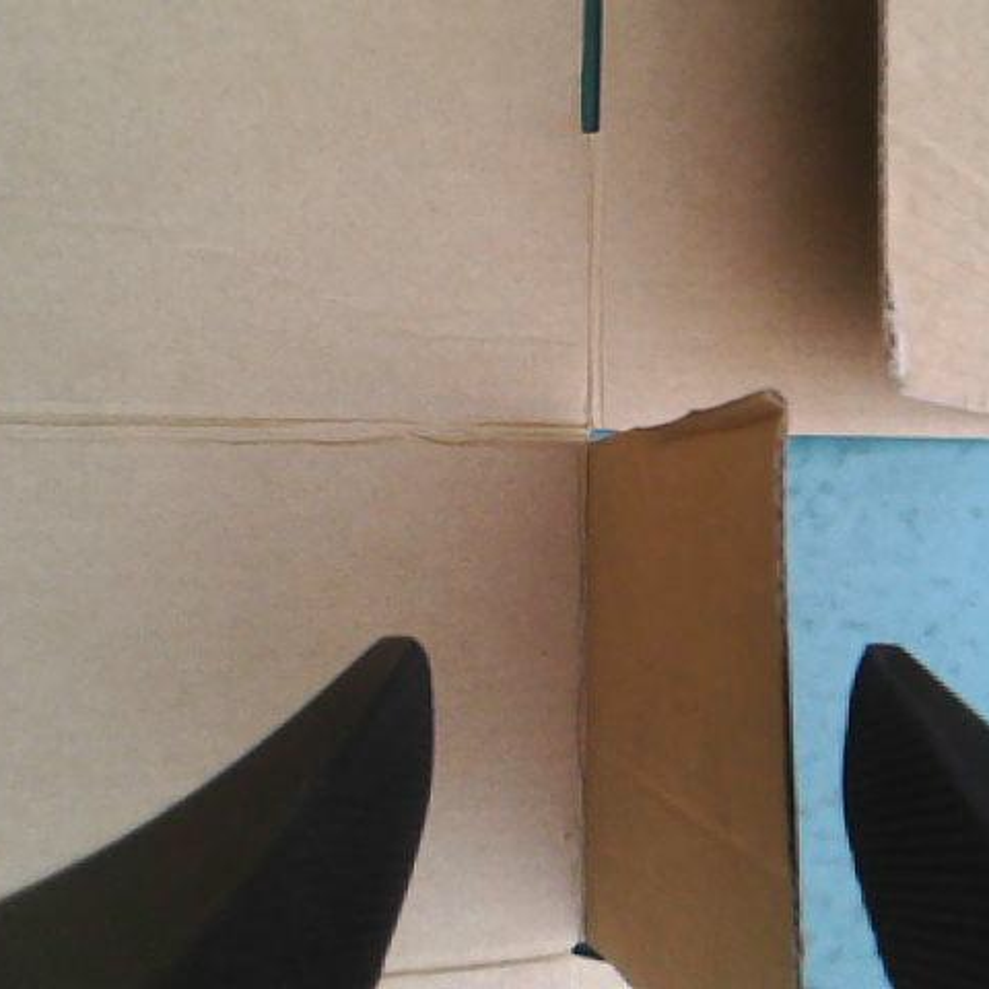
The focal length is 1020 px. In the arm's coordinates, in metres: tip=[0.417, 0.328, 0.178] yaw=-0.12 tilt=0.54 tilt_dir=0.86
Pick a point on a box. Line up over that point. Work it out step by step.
Box: pixel (324, 289)
Where the gripper would land: (505, 640)
Error right in the picture ≈ -0.037 m
Error up in the picture ≈ 0.066 m
Picture right, in the arm's axes = (cos(yaw), sin(yaw)) = (cos(-0.12), sin(-0.12)) = (0.993, -0.120)
Picture up, in the arm's axes = (-sin(yaw), cos(yaw)) = (0.120, 0.993)
Move = error right · picture right + error up · picture up = -0.037 · (0.993, -0.120) + 0.066 · (0.120, 0.993) = (-0.029, 0.070) m
New position = tip + move = (0.417, 0.328) + (-0.029, 0.070) = (0.388, 0.398) m
Distance to move = √((-0.029)² + 0.070²) = 0.076 m
Lined up before the move (within 0.02 m)? 0.076 ≥ 0.02, so no
